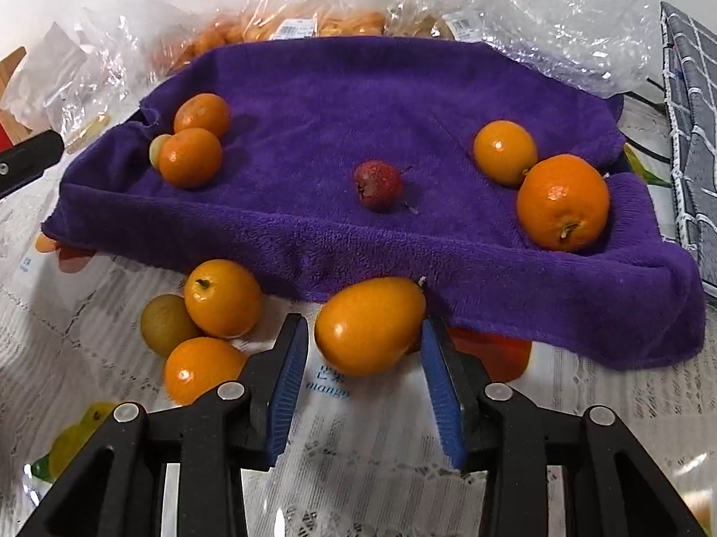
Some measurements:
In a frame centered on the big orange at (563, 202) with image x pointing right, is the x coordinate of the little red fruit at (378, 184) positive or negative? negative
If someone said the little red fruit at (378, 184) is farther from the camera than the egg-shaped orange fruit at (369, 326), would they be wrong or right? right
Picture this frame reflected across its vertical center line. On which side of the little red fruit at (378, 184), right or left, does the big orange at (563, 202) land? left
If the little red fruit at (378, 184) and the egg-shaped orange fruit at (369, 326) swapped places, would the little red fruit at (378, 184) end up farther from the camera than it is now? no
